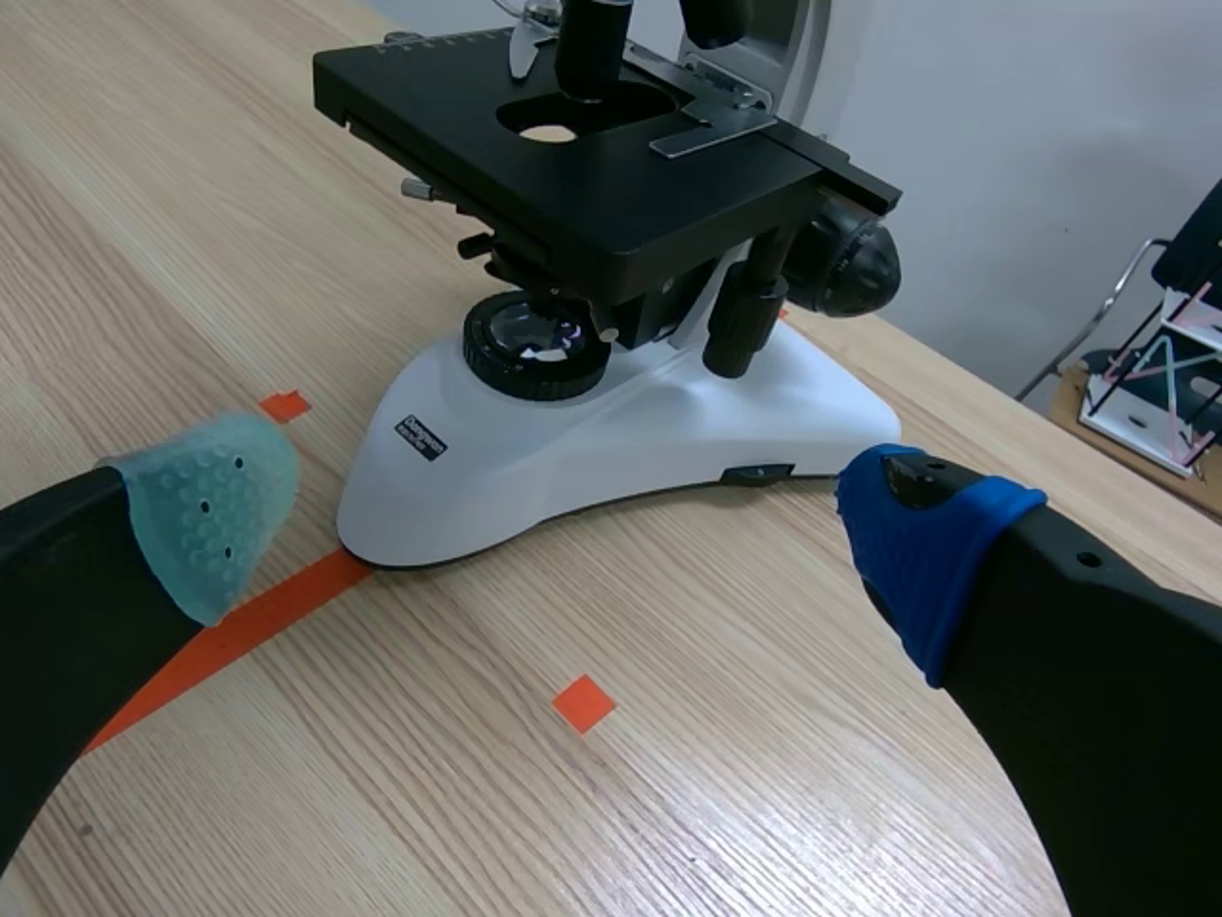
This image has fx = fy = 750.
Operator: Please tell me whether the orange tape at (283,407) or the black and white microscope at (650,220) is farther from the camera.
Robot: The orange tape is deeper.
